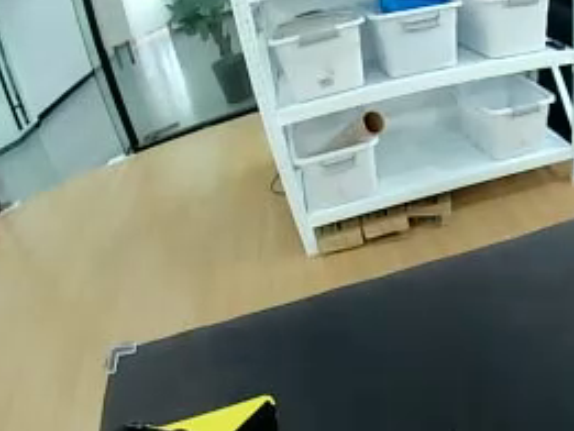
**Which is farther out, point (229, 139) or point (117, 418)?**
Point (229, 139).

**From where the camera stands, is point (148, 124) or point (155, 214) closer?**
Point (155, 214).

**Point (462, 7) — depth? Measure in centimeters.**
Roughly 140 centimeters.

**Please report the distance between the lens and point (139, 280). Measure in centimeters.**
Roughly 191 centimeters.

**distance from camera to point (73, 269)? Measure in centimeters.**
Roughly 216 centimeters.

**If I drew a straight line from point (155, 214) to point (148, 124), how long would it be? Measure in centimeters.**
Roughly 107 centimeters.

